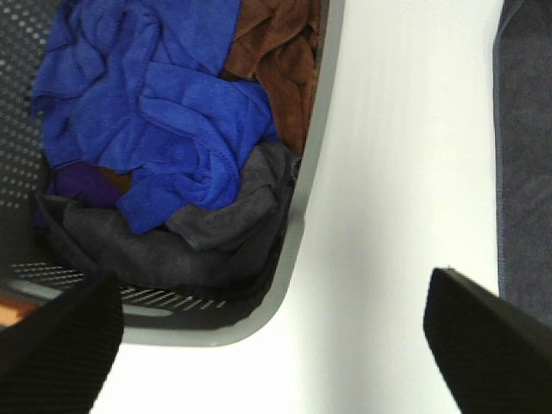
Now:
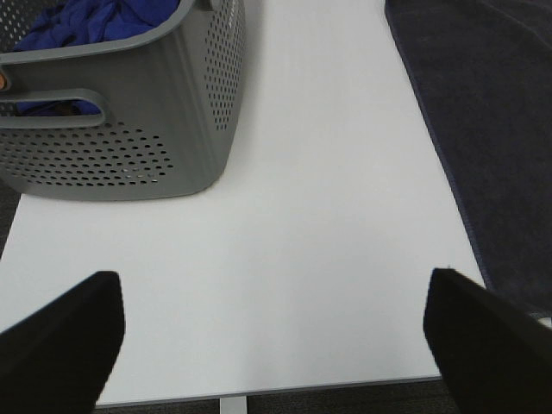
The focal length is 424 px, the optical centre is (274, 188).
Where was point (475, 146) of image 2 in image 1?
[542, 320]
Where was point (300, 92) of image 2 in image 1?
[372, 202]
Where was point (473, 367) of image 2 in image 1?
on the gripper
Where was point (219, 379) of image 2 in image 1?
out of view
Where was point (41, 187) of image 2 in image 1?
hidden
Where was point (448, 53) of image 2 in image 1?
[542, 184]
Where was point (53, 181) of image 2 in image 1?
hidden
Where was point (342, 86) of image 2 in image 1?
[419, 204]
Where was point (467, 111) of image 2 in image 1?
[544, 272]
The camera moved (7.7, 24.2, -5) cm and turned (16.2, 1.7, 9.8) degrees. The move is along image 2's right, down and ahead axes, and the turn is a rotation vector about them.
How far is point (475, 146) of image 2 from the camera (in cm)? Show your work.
In image 1: (542, 320)
Lens distortion: small
With the camera's turn undone = (542, 320) rotated by (-16.2, -1.7, -9.8) degrees = (587, 408)
Parallax in y = 408 - 146 = 262 px
Pixels from centre = 408 - 188 = 220 px
Depth = (focal length * move down - pixels from centre * move ahead) / parallax = (424 * 24.2 - 220 * (-5)) / 262 = (10260.8 - (-1100)) / 262 = 11360.8 / 262 = 43.4 cm
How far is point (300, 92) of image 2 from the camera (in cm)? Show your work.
In image 1: (372, 202)
Lens distortion: small
With the camera's turn undone = (372, 202) rotated by (-16.2, -1.7, -9.8) degrees = (374, 308)
Parallax in y = 308 - 92 = 216 px
Pixels from centre = 308 - 188 = 120 px
Depth = (focal length * move down - pixels from centre * move ahead) / parallax = (424 * 24.2 - 120 * (-5)) / 216 = (10260.8 - (-600)) / 216 = 10860.8 / 216 = 50.3 cm
